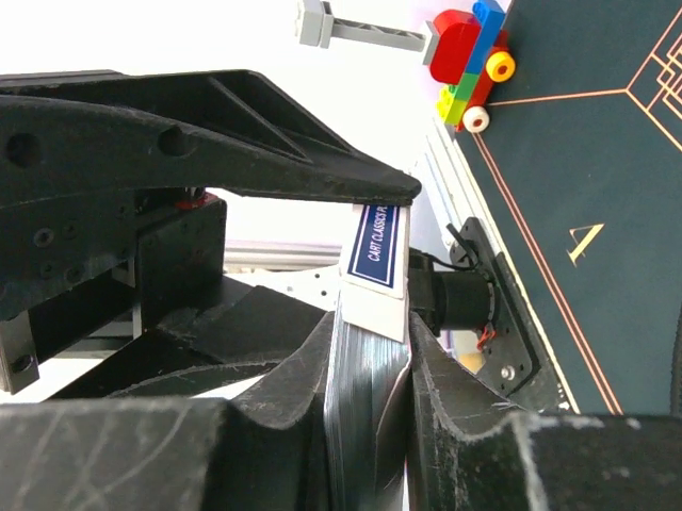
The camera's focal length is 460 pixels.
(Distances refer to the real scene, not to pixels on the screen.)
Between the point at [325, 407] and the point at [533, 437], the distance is 0.05 m.
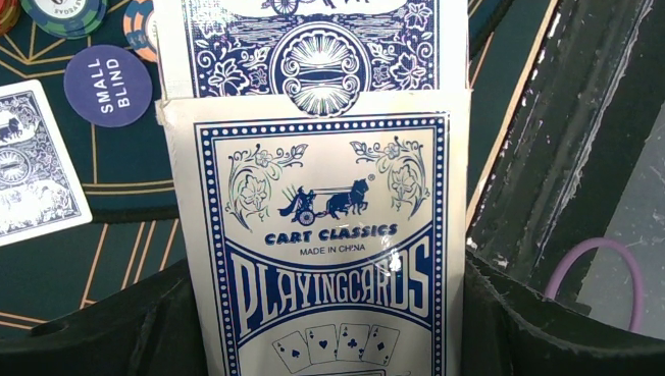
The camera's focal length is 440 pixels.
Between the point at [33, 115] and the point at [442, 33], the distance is 0.26 m.
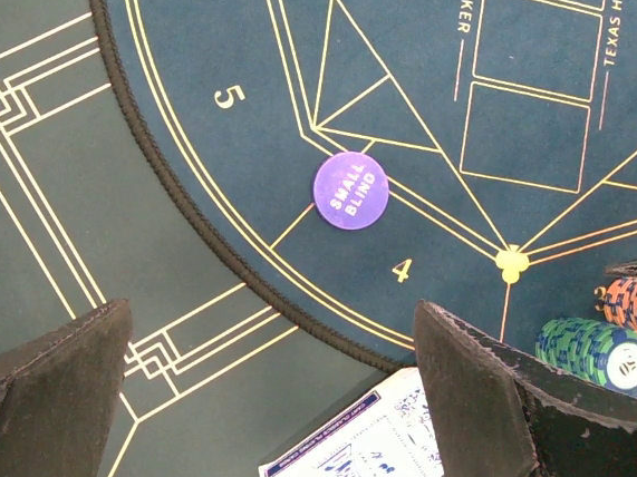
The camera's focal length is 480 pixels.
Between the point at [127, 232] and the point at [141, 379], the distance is 0.09 m.
